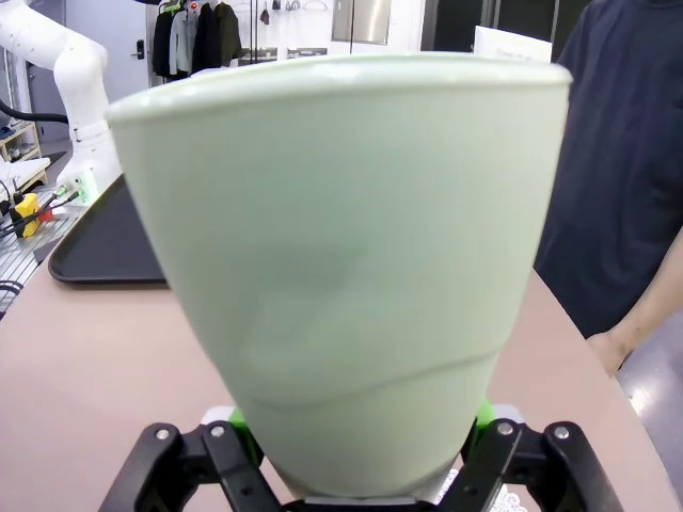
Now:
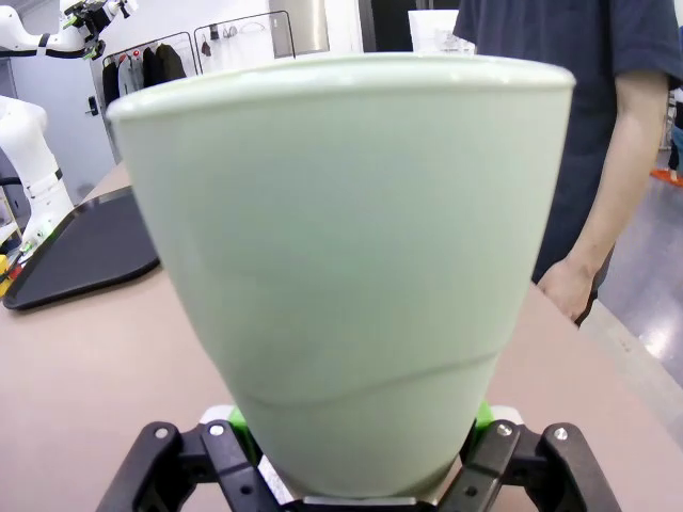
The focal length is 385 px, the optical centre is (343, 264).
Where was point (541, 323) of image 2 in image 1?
[612, 412]
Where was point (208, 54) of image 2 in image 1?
[266, 23]
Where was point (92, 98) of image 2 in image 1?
[141, 42]
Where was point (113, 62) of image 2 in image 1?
[169, 11]
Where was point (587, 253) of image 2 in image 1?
[630, 331]
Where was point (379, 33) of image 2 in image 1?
[439, 38]
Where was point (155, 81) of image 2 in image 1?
[207, 38]
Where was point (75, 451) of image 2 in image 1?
hidden
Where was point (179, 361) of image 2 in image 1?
hidden
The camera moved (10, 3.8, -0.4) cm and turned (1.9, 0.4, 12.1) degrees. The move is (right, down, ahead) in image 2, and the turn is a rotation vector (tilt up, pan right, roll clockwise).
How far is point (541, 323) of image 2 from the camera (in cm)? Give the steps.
Same point in image 1: (612, 412)
Lens distortion: too large to triangulate
Depth by eye ≈ 24.6 cm
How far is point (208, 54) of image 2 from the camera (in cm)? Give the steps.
Same point in image 1: (266, 23)
Lens distortion: too large to triangulate
Depth by eye ≈ 337.5 cm
